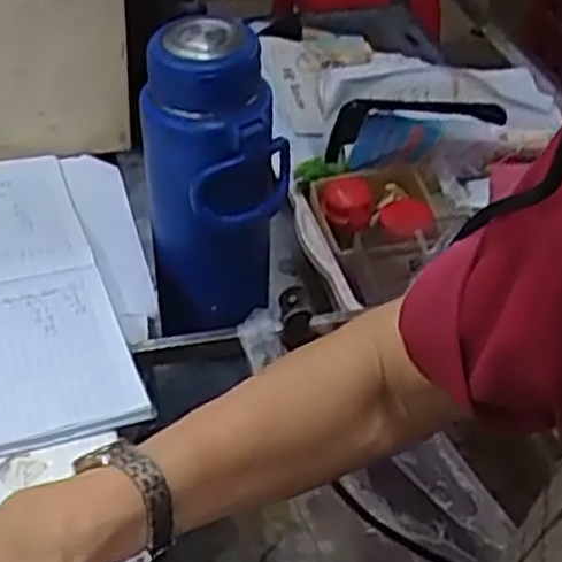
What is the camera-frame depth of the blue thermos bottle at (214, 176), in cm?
70.1
